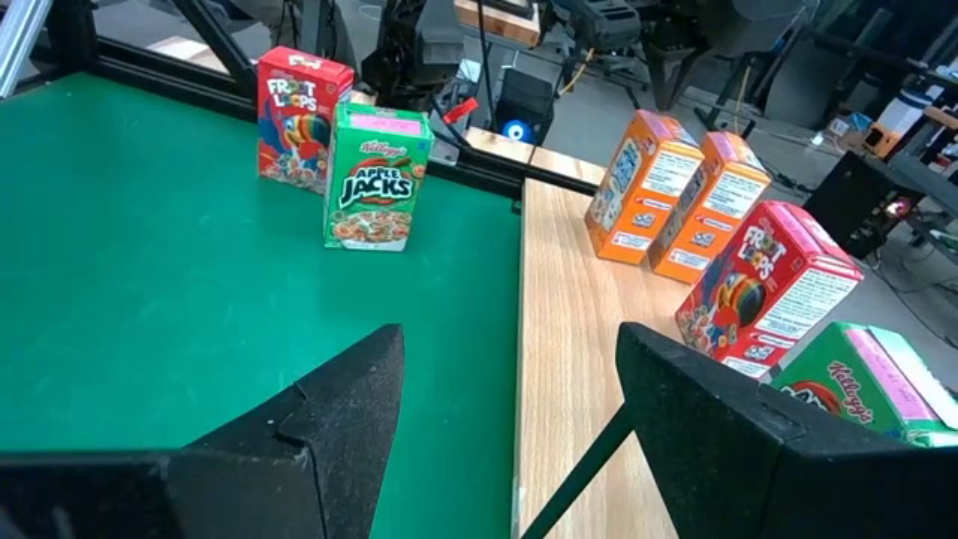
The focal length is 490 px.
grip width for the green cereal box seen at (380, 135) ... 2.8 in.
